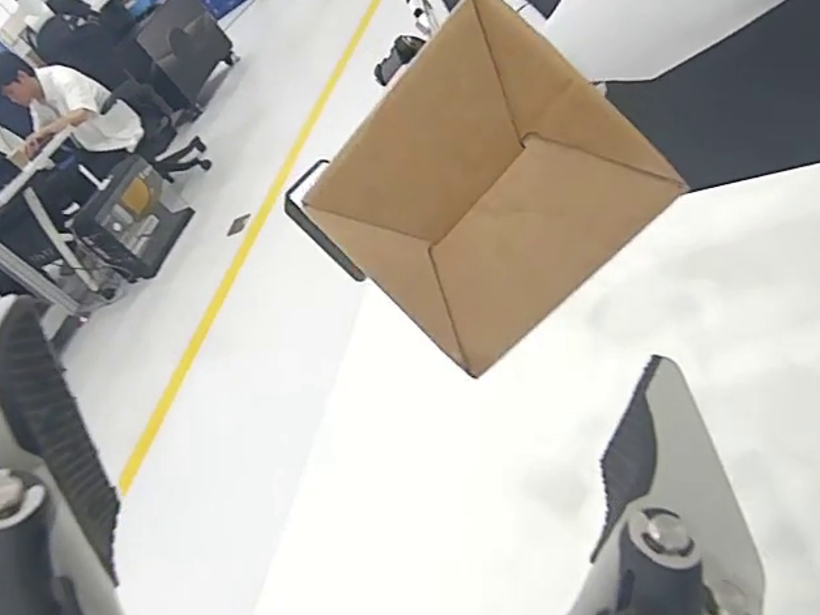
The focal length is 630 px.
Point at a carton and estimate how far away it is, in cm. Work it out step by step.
Location: (491, 201)
Opposite edges: (386, 296), (586, 81)
Apparent span = √((586 − 386)² + (296 − 81)²) = 294 px
Physical span ≈ 8.5 cm
Depth = focal length × physical span / apparent span = 630 × 8.5 / 294 = 18.2 cm
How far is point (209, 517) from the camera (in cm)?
182.4
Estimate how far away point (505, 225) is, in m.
0.193
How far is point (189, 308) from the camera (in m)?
2.683
